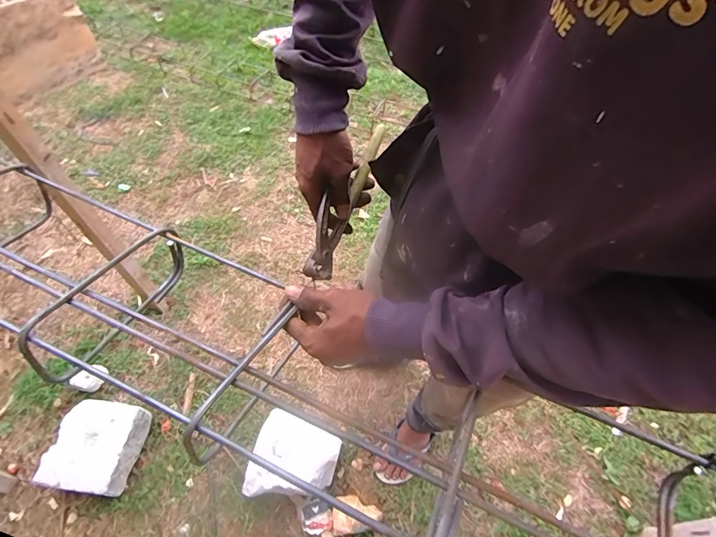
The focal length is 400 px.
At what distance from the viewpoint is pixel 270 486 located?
926mm

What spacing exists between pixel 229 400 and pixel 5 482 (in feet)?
1.80

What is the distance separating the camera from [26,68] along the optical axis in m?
0.82

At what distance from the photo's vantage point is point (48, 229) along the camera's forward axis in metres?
1.48

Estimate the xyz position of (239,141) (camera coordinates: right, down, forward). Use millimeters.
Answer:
(-543, -580, 1826)

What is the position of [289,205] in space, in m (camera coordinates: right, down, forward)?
(-0.277, -0.255, 1.608)

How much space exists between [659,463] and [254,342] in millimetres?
1179

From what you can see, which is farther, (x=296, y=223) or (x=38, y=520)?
(x=296, y=223)

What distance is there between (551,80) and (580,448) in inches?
48.05

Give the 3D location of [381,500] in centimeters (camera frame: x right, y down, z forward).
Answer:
(6.0, 58.5, 100.9)

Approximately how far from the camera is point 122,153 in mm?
1780

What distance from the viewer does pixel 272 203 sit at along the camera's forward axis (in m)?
1.62

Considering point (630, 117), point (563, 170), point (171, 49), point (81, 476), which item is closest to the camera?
point (630, 117)

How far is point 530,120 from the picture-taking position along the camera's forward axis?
0.566 feet

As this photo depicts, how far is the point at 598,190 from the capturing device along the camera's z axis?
17.2 cm

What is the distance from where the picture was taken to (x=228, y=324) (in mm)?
1285

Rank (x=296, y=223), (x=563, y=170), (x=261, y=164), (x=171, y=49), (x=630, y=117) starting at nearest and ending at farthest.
(x=630, y=117) < (x=563, y=170) < (x=296, y=223) < (x=261, y=164) < (x=171, y=49)

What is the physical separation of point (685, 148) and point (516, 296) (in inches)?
7.08

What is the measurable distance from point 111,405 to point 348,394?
621 millimetres

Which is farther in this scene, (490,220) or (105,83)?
(105,83)

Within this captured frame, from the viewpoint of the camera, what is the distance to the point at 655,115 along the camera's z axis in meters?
0.14

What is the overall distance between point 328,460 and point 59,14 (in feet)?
3.82
